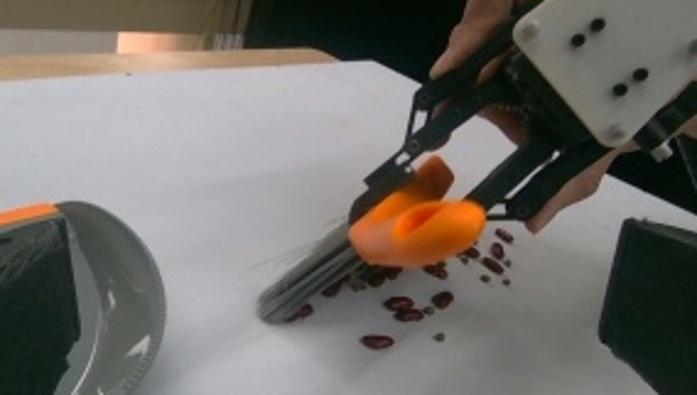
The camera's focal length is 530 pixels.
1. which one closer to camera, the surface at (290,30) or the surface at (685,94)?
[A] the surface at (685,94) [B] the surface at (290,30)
A
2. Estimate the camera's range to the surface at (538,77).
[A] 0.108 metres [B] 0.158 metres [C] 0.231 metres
C
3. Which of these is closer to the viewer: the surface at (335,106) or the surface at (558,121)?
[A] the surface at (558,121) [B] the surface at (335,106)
A
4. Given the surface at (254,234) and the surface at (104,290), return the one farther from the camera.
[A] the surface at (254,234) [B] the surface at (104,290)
A
